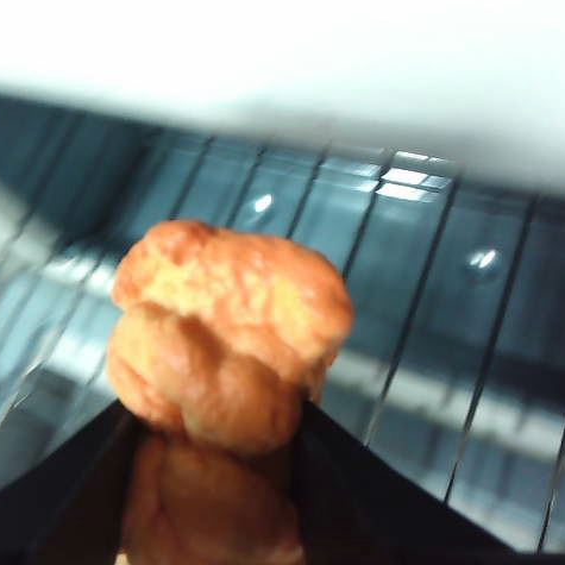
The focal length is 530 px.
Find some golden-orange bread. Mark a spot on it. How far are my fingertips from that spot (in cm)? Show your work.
Where the fingertips would meet: pixel (212, 406), depth ≈ 12.3 cm
Golden-orange bread: pixel (202, 508), depth ≈ 9.2 cm
Ahead = object depth - fingertip depth = 9.2 - 12.3 = -3.1 cm
Right of the fingertips ≈ -0.2 cm
Down from the fingertips ≈ 1.0 cm
Straight-line distance = √(ahead² + right² + down²) = √((-3.1)² + (-0.2)² + 1.0²) = 3.3 cm
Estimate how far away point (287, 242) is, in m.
0.108
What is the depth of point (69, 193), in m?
0.249
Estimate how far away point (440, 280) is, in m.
0.224
